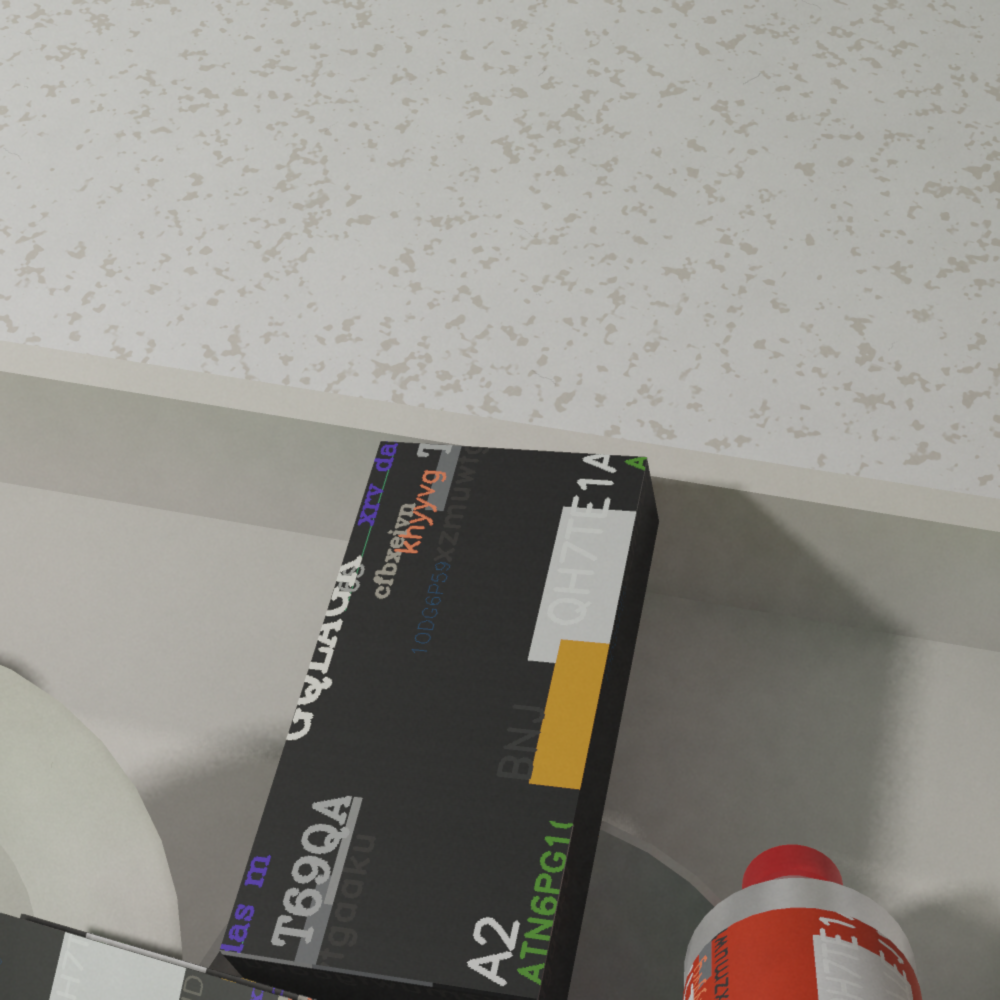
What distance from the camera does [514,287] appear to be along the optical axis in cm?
71.7

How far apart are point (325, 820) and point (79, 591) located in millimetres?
194

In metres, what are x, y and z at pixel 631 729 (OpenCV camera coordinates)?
(0.047, 0.082, 0.585)

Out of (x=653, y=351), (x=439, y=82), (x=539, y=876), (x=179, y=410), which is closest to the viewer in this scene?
(x=539, y=876)

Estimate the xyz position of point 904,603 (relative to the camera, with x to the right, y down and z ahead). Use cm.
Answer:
(14.6, 3.7, 59.1)

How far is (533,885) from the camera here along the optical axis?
0.45 m

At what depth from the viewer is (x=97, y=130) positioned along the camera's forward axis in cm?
77.9

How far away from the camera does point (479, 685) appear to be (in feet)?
1.60

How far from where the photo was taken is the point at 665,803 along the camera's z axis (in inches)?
22.37

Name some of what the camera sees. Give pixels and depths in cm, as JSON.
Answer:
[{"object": "box", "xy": [453, 732], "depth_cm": 48.0}]

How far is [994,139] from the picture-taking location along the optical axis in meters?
0.77

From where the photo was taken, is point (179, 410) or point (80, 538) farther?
point (80, 538)

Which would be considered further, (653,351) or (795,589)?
(653,351)

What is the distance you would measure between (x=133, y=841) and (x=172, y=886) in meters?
0.02

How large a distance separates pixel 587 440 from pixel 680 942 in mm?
171

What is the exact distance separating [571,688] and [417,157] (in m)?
0.36

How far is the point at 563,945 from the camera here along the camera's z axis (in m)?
0.46

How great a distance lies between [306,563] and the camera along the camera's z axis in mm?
628
